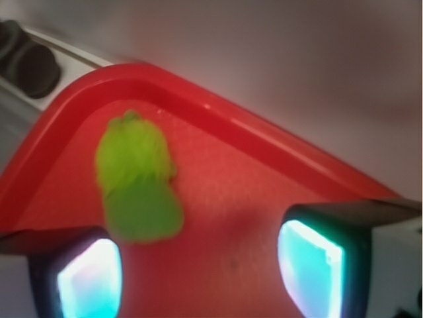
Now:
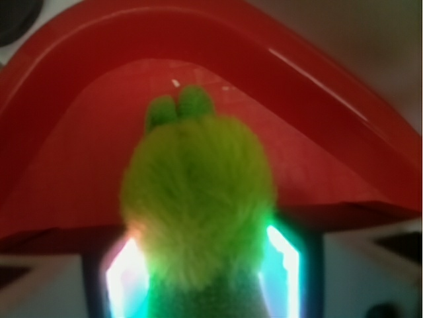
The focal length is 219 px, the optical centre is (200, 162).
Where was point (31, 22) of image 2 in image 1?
[53, 84]
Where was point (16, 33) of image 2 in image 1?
[44, 91]
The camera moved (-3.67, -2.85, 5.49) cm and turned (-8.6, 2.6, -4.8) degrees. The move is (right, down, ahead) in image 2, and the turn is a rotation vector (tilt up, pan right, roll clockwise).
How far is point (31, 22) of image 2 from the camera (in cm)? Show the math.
Same point in image 1: (53, 84)
Lens distortion: too large to triangulate
Estimated depth: about 9.0 cm
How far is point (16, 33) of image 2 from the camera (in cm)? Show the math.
Same point in image 1: (44, 91)
Lens distortion: too large to triangulate
Estimated depth: about 8.7 cm
